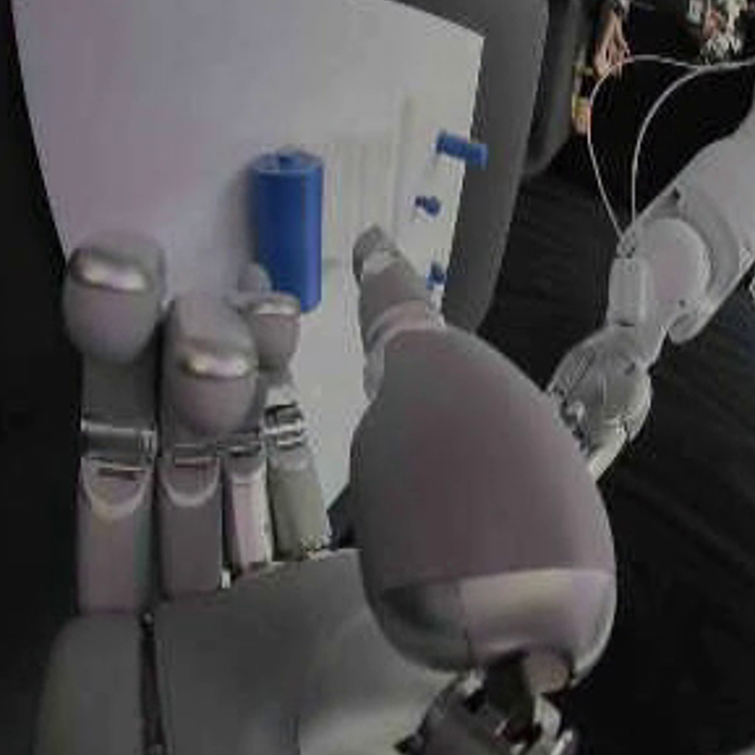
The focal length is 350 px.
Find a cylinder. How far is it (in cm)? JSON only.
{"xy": [286, 210], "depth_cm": 14.6}
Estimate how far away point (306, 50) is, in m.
0.150
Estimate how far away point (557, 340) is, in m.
1.275
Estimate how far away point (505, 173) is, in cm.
53.7
